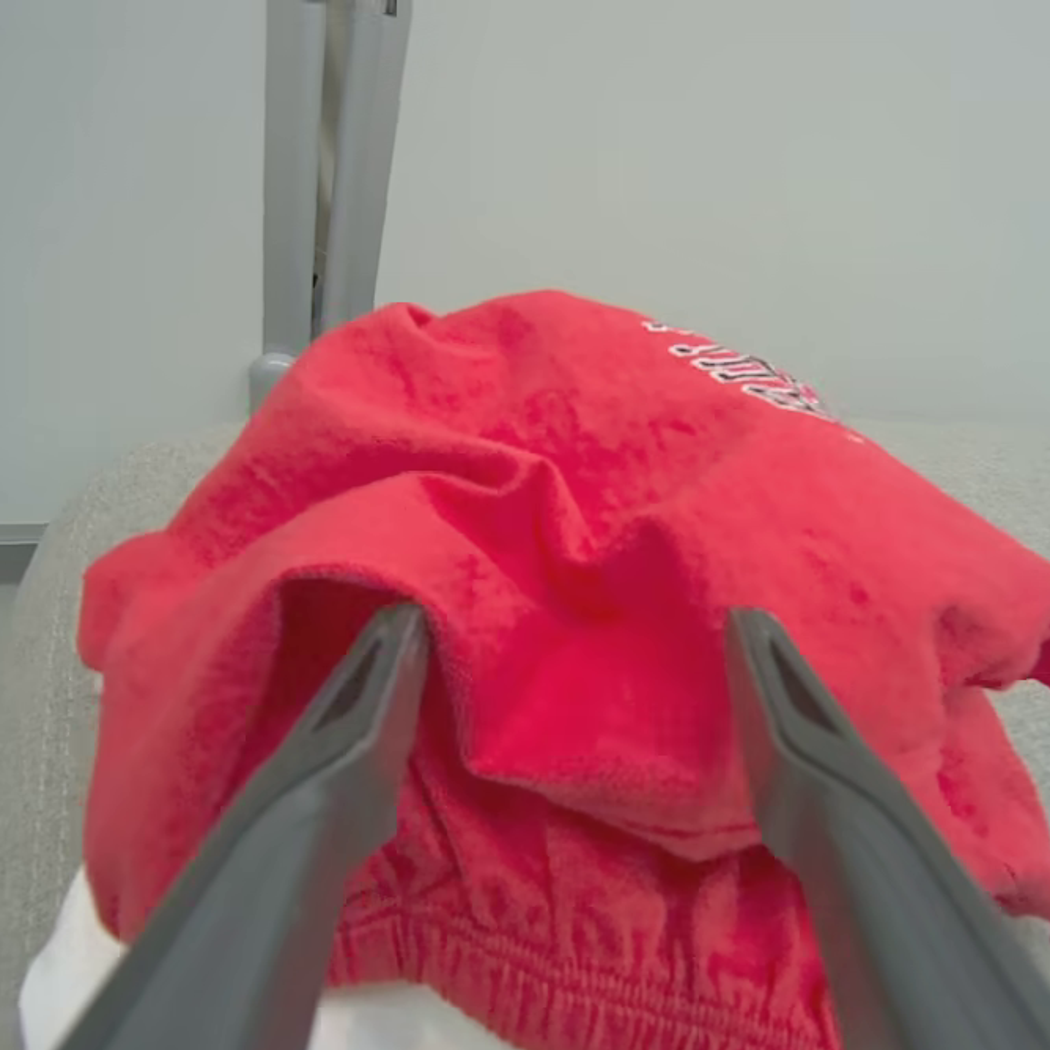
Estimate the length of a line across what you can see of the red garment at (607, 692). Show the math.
Physical size ~ 13.9 cm
Endpoints: (502, 1036), (714, 345)
Apparent size = sqrt((714 - 502)**2 + (1036 - 345)**2) = 723 px
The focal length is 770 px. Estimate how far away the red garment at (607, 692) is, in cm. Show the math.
Depth = focal length * physical size / apparent size = 770 * 13.9 / 723 = 14.8 cm
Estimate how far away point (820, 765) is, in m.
0.079
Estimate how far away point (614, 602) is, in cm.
13.2
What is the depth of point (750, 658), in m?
0.097
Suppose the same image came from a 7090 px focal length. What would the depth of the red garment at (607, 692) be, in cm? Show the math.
Depth = focal length * physical size / apparent size = 7090 * 13.9 / 723 = 136.3 cm
